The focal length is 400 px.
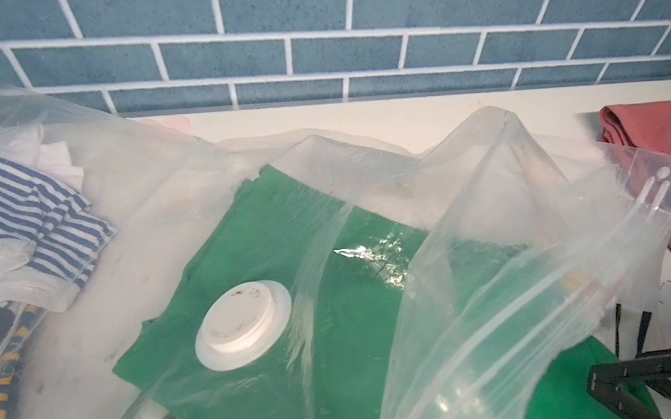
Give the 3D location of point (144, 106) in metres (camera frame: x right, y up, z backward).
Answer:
(-0.193, 0.094, -0.456)

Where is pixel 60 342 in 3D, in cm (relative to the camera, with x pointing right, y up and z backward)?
(-17.9, -8.3, -27.3)

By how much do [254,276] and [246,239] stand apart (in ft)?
0.115

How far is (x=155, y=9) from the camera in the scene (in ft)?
1.311

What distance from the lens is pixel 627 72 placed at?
52.9cm

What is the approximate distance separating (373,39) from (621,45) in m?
0.316

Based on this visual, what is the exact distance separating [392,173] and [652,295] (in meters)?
0.236

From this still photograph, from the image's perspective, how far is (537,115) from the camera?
454 mm

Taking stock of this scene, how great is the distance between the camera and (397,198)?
1.181ft

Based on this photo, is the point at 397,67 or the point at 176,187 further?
the point at 397,67

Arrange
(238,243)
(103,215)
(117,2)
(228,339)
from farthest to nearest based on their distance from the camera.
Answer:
(117,2), (103,215), (238,243), (228,339)

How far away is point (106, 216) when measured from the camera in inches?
13.54

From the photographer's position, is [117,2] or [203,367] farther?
[117,2]

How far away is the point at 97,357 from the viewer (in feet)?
0.874

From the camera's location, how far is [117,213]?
1.137 ft

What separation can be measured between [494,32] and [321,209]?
29.1 cm

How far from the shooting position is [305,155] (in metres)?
0.391

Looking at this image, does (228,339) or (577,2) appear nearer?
(228,339)

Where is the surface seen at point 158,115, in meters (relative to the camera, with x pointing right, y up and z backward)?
(-0.184, 0.088, -0.464)

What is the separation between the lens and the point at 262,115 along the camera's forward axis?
43.6 cm

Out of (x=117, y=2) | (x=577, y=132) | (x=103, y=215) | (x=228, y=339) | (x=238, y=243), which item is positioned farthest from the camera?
(x=577, y=132)

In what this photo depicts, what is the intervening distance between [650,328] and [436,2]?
1.128ft

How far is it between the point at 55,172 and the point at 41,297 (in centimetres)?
12.3
